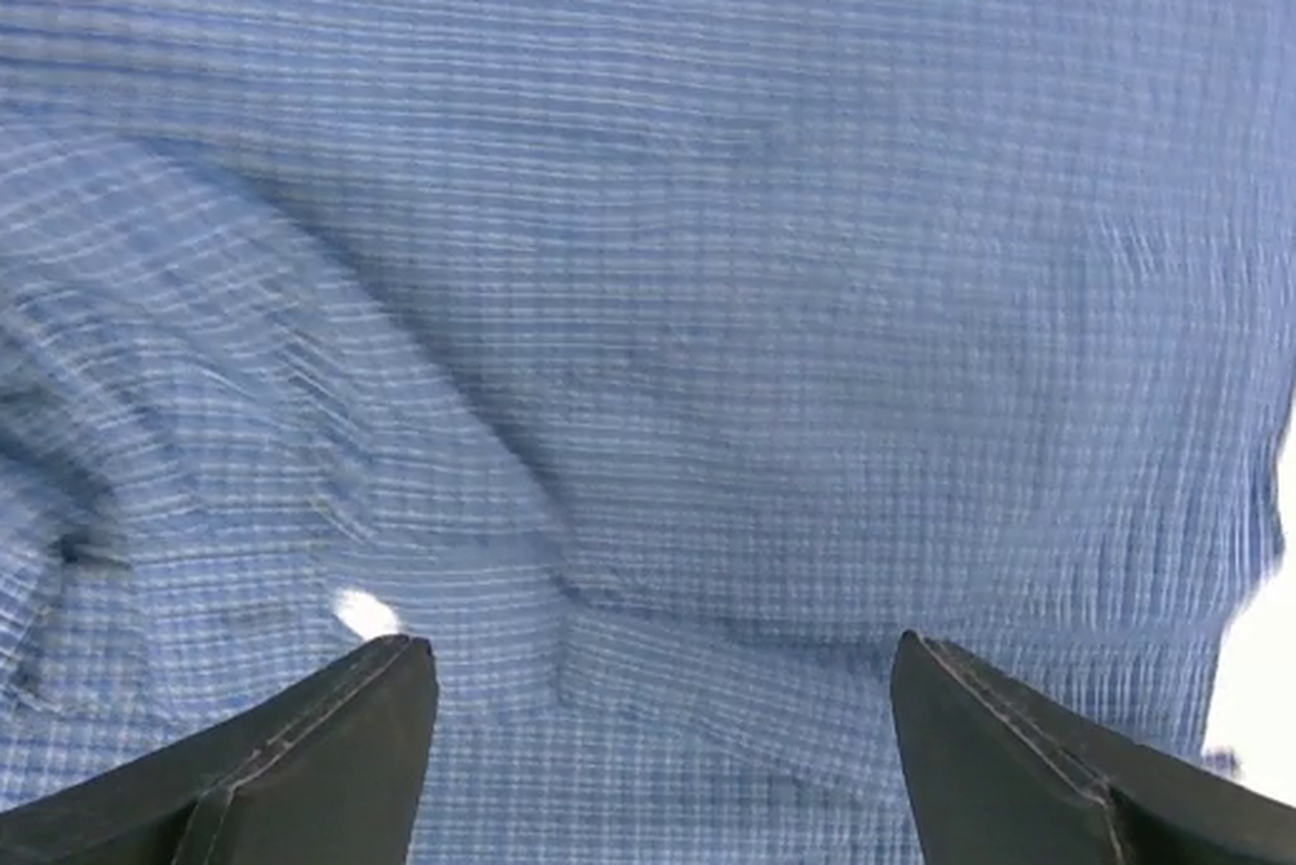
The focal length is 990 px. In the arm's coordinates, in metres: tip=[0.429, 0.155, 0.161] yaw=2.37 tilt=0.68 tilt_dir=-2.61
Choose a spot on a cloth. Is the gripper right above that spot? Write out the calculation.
Cloth: at (683, 309)
Where the gripper would land: (546, 478)
Offset right in the image ≈ 0.039 m
Offset up in the image ≈ 0.049 m
Image right, in the arm's axes = (cos(yaw), sin(yaw)) = (cos(2.37), sin(2.37)) = (-0.717, 0.697)
Image up, in the arm's axes = (-sin(yaw), cos(yaw)) = (-0.697, -0.717)
Move = offset right × image right + offset up × image up = 0.039 × (-0.717, 0.697) + 0.049 × (-0.697, -0.717) = (-0.062, -0.008) m
Goal = tip + move = (0.429, 0.155) + (-0.062, -0.008) = (0.367, 0.147) m
Length of the move = √((-0.062)² + (-0.008)²) = 0.063 m
Lined up (within 0.02 m)? 0.063 ≥ 0.02, so no
